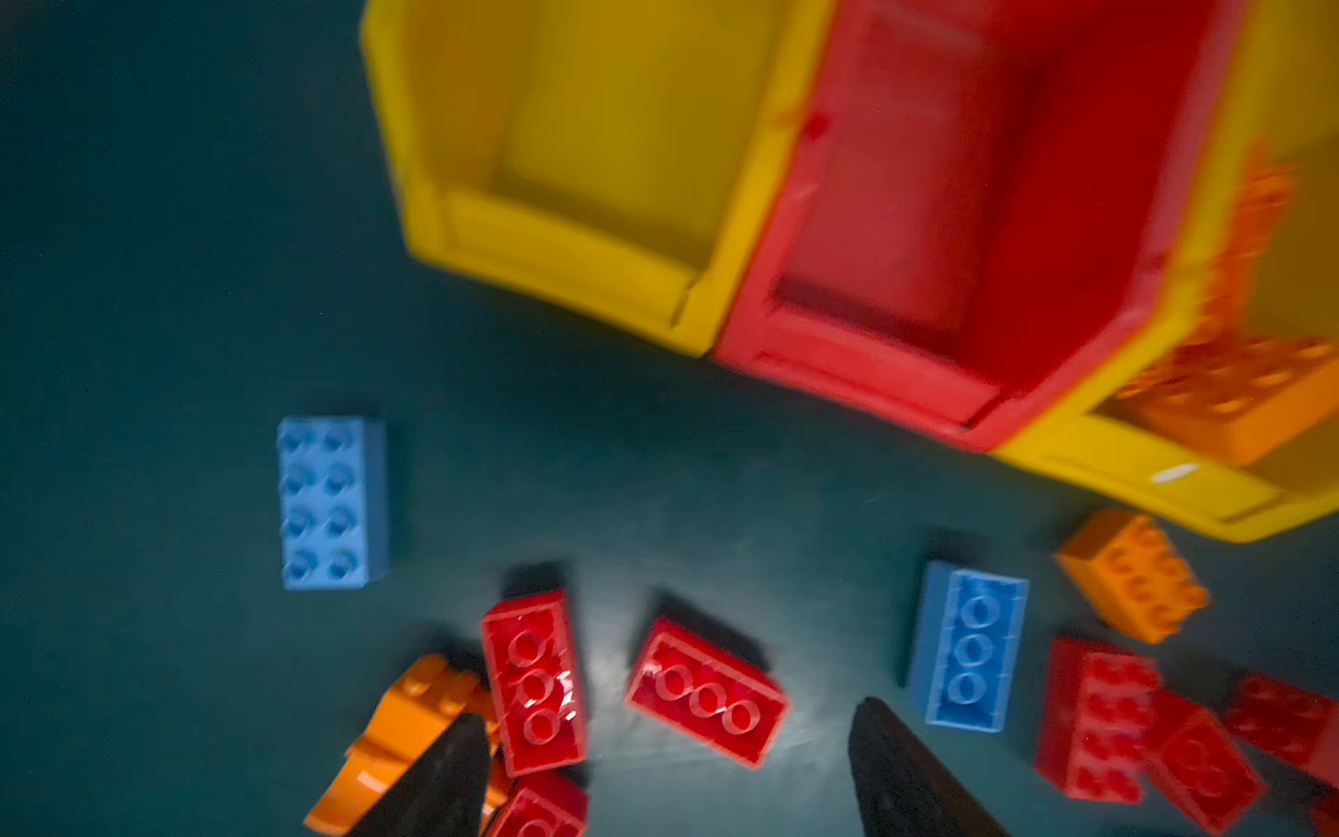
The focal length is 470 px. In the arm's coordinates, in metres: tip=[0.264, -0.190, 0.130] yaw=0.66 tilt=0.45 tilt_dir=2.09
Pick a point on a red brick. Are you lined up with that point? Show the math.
Red brick: pixel (706, 692)
Spot straight below the gripper: (637, 561)
Offset right in the picture ≈ 0.029 m
Offset up in the picture ≈ -0.050 m
Picture right, in the arm's axes = (cos(yaw), sin(yaw)) = (cos(0.66), sin(0.66)) = (0.790, 0.613)
Picture up, in the arm's axes = (-sin(yaw), cos(yaw)) = (-0.613, 0.790)
Move = offset right × picture right + offset up × picture up = 0.029 × (0.790, 0.613) + (-0.050) × (-0.613, 0.790) = (0.054, -0.022) m
New position = tip + move = (0.264, -0.190) + (0.054, -0.022) = (0.318, -0.212) m
Distance to move = √(0.054² + (-0.022)²) = 0.058 m
Lined up (within 0.02 m)? 0.058 ≥ 0.02, so no
